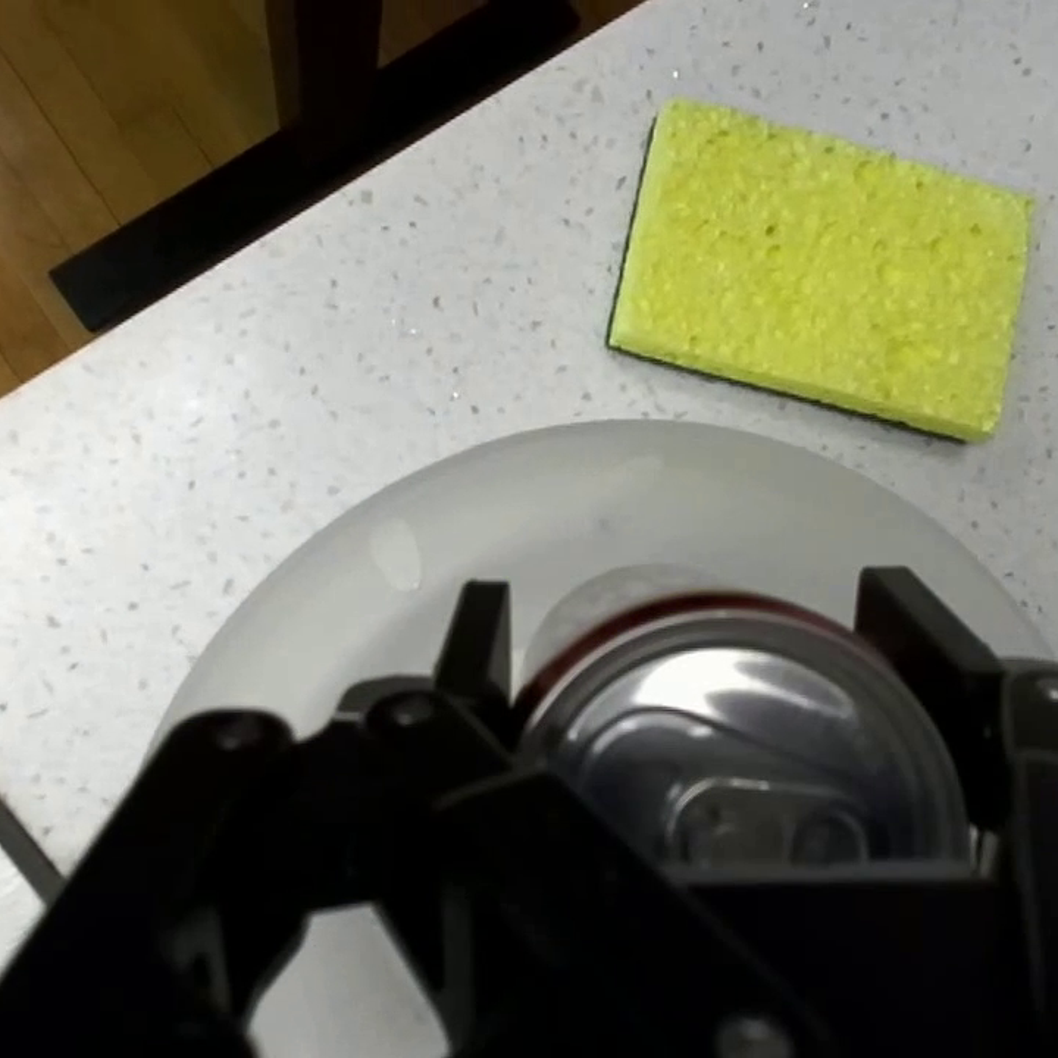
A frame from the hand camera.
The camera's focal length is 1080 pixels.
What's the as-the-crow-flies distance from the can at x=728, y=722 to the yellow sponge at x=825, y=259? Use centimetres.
Approx. 20.2 cm

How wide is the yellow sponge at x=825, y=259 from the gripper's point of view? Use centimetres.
Approx. 7.3 cm

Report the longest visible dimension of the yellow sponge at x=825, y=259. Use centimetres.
Approx. 11.3 cm

